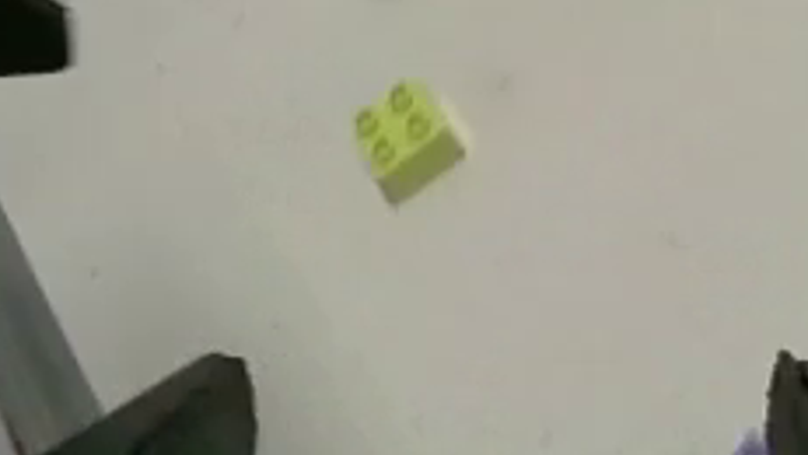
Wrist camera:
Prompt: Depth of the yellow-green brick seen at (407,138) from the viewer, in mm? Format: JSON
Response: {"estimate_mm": 508}

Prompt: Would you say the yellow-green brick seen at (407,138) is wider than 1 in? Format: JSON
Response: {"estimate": true}

